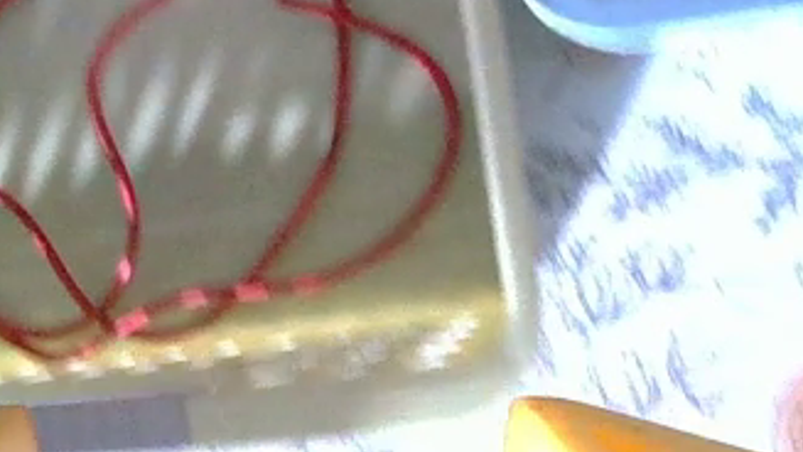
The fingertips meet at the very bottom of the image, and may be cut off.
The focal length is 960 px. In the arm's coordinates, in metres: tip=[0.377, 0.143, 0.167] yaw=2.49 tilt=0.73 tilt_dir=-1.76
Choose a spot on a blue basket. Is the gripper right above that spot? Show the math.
Blue basket: at (573, 1)
Where the gripper would land: (428, 379)
Error right in the image ≈ 0.027 m
Error up in the image ≈ 0.061 m
Image right, in the arm's axes = (cos(yaw), sin(yaw)) = (cos(2.49), sin(2.49)) = (-0.795, 0.606)
Image up, in the arm's axes = (-sin(yaw), cos(yaw)) = (-0.606, -0.795)
Move = error right × image right + error up × image up = 0.027 × (-0.795, 0.606) + 0.061 × (-0.606, -0.795) = (-0.058, -0.032) m
Goal = tip + move = (0.377, 0.143) + (-0.058, -0.032) = (0.319, 0.111) m
Distance to move = √((-0.058)² + (-0.032)²) = 0.066 m
Lined up (within 0.02 m)? 0.066 ≥ 0.02, so no
